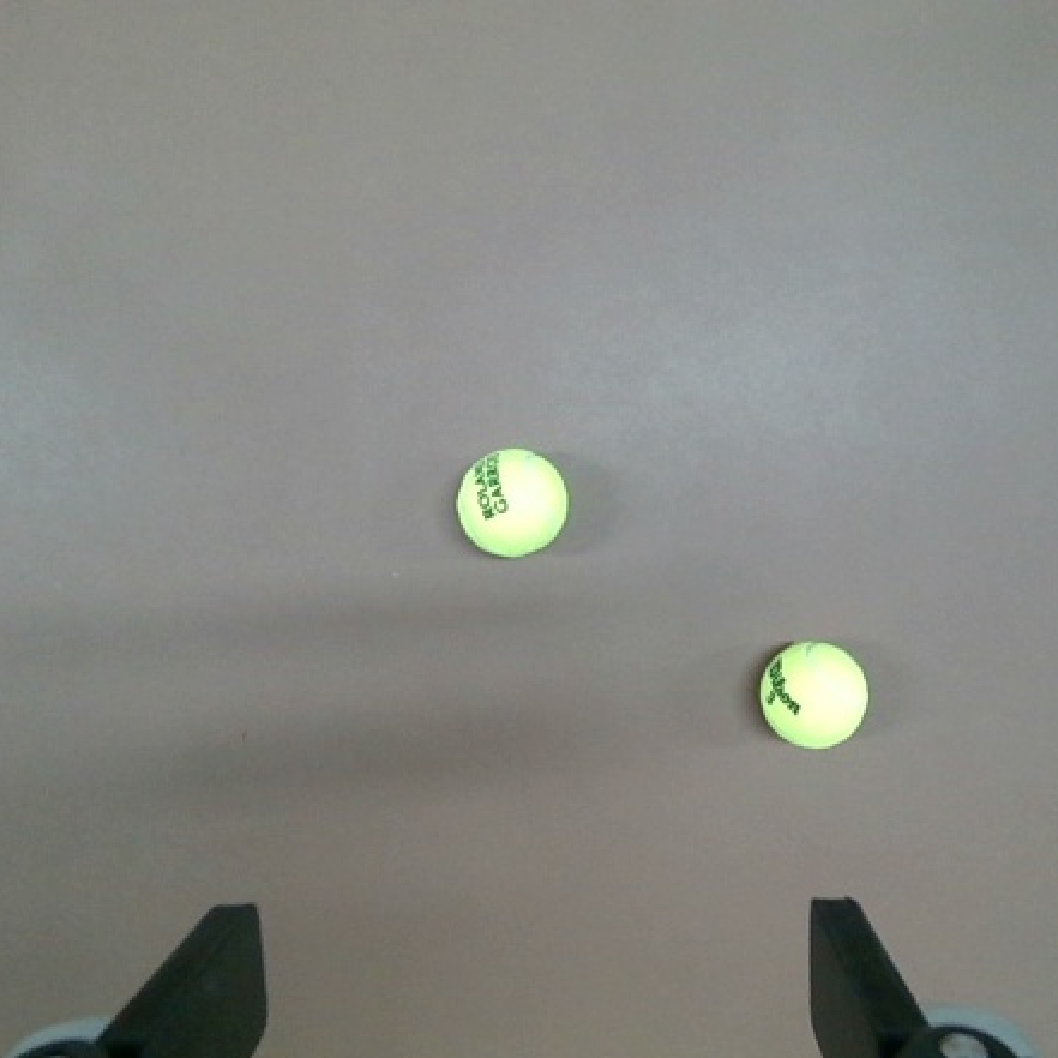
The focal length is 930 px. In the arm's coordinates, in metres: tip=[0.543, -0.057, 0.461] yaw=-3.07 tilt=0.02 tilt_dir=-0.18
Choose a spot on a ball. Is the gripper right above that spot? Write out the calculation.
Ball: at (509, 502)
Going straight down, the gripper lands at: (589, 591)
Gap right in the image ~ -0.046 m
Gap up in the image ~ 0.061 m
Image right, in the arm's axes = (cos(yaw), sin(yaw)) = (cos(-3.07), sin(-3.07)) = (-0.997, -0.072)
Image up, in the arm's axes = (-sin(yaw), cos(yaw)) = (0.072, -0.997)
Move = gap right * image right + gap up * image up = -0.046 * (-0.997, -0.072) + 0.061 * (0.072, -0.997) = (0.050, -0.058) m
Target = tip + move = (0.543, -0.057) + (0.050, -0.058) = (0.593, -0.115) m
Length of the move = sqrt(0.050**2 + (-0.058)**2) = 0.077 m
Lined up (within 0.02 m)? 0.077 >= 0.02, so no
